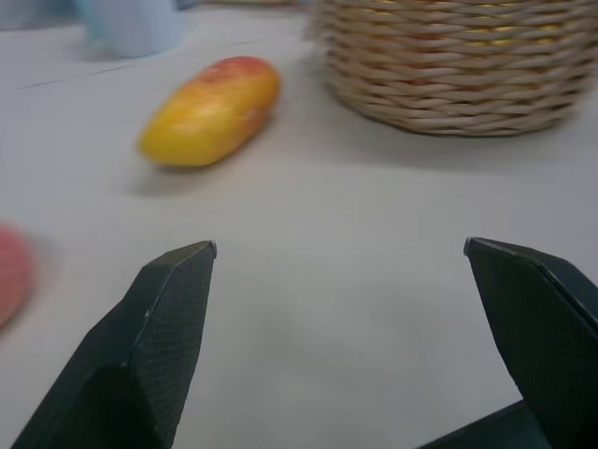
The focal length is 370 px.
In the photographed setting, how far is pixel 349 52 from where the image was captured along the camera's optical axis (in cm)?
25.5

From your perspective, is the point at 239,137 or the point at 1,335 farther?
the point at 239,137

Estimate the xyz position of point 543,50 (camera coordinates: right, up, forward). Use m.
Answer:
(0.129, 0.093, 0.193)

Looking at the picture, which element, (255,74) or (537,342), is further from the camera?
(255,74)

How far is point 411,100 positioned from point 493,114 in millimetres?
49

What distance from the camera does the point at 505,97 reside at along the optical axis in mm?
210

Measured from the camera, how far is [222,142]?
0.738 ft

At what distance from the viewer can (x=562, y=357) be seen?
6.5 centimetres

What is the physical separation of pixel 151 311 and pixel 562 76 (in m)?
0.239

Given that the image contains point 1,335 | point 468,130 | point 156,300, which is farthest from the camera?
point 468,130

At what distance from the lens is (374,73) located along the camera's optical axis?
24.5cm

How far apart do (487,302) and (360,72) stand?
0.205m

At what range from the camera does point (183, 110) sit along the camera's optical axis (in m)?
0.214

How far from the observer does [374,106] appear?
0.845 feet

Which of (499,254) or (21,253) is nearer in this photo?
(499,254)

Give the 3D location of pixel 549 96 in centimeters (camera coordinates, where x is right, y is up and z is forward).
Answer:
(14.4, 7.4, 20.9)

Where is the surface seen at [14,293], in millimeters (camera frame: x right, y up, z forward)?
(-129, -31, 165)

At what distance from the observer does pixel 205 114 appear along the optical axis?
0.716 ft

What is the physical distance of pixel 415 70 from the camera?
22.2cm

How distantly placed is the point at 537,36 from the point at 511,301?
0.579ft

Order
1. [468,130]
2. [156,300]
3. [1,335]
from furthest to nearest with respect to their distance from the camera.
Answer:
1. [468,130]
2. [1,335]
3. [156,300]

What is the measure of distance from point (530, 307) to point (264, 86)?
21.6 centimetres
